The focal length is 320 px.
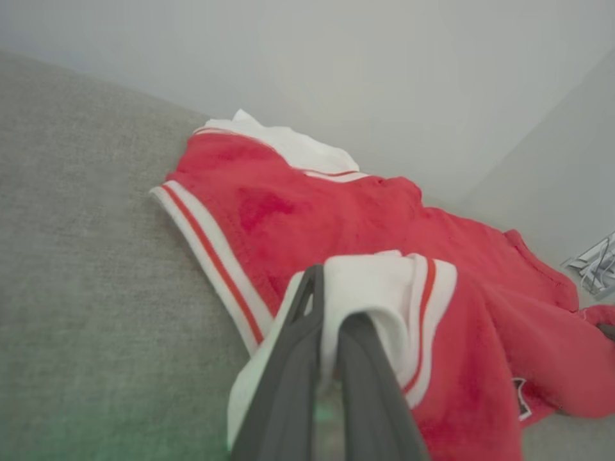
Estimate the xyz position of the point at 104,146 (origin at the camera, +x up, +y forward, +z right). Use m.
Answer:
(0.047, 0.178, -0.112)

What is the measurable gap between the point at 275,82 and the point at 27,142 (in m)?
0.296

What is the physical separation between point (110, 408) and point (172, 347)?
26 mm

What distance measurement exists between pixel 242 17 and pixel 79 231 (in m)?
0.304

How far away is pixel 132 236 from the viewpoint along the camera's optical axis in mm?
146

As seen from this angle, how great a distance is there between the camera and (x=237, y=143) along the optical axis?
0.212 metres

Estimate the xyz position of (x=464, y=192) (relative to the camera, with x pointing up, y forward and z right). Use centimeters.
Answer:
(8.4, 66.2, 34.4)

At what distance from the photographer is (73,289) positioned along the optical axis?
120 mm

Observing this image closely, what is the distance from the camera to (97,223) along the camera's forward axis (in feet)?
0.468

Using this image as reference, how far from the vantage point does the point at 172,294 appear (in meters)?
0.135

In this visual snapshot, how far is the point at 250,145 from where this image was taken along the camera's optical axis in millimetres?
218

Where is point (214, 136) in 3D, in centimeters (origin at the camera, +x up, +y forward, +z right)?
(6.2, 21.0, -6.1)

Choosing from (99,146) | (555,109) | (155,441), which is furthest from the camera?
(555,109)

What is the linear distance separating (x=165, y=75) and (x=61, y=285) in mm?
321

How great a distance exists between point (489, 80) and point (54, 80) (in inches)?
21.20

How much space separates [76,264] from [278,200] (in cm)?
9.7

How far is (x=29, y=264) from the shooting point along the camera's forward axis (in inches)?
4.71

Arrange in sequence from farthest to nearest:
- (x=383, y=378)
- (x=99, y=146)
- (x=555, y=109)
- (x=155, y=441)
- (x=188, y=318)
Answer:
(x=555, y=109) > (x=99, y=146) > (x=188, y=318) > (x=155, y=441) > (x=383, y=378)

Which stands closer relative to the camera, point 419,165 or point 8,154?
point 8,154

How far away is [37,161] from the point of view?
6.01 inches

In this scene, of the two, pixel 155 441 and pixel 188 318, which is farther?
pixel 188 318

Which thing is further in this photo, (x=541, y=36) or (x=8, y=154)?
(x=541, y=36)

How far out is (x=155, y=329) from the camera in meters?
0.122
